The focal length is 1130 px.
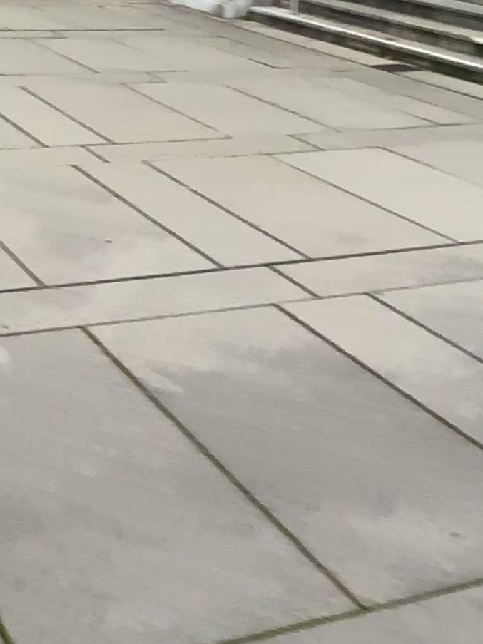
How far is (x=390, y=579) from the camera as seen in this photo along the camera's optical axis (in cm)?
253

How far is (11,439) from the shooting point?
9.77ft

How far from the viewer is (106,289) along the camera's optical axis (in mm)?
4078

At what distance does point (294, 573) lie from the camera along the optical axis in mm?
2512

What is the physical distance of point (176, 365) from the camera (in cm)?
352

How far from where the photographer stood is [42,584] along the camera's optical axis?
2382 millimetres

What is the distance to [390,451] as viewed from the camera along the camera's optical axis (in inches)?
122

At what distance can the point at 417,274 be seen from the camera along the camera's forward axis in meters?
4.50

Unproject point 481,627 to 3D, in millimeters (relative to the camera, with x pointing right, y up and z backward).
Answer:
(501, -639, -2384)

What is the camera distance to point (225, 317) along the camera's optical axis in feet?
12.9
